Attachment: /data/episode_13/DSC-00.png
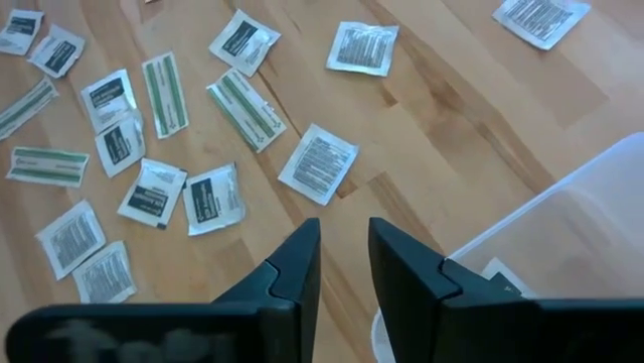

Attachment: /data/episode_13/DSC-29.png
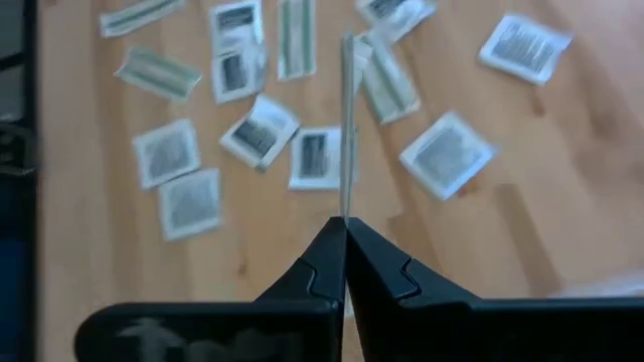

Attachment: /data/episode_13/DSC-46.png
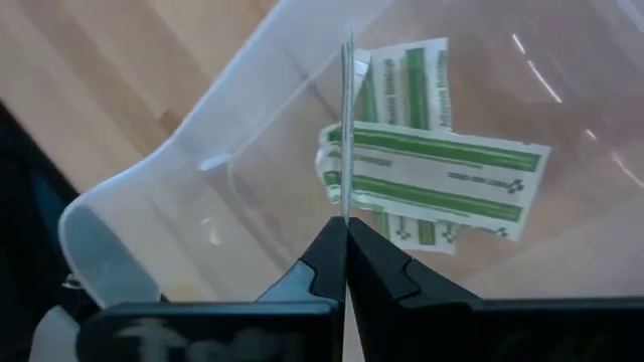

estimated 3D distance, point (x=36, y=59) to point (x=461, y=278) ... 27 cm
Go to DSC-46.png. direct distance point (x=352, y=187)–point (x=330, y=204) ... 2 cm
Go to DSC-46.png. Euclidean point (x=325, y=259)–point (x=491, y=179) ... 9 cm
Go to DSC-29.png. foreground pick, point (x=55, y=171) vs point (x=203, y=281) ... point (x=203, y=281)
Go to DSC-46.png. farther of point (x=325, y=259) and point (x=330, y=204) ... point (x=330, y=204)
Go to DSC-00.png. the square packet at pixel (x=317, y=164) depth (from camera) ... 28 cm
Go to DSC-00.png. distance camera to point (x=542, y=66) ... 27 cm
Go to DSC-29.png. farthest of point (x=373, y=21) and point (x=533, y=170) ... point (x=373, y=21)
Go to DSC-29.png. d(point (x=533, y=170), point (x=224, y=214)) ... 25 cm
